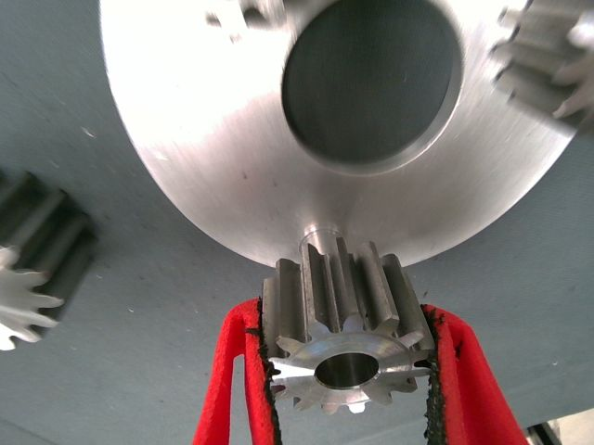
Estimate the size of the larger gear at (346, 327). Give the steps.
Actual span ≈ 4.4 cm
Endpoints: (333, 238), (360, 411)
Span in pixels = √((360 − 333)² + (411 − 238)²) = 175 px
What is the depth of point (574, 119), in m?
0.081
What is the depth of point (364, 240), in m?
0.132
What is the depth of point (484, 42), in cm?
9.6
